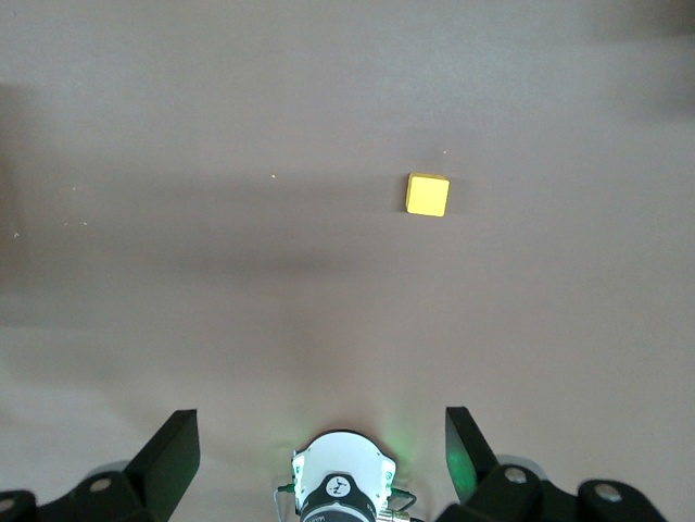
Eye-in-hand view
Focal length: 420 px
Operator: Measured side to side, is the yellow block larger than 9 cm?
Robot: No
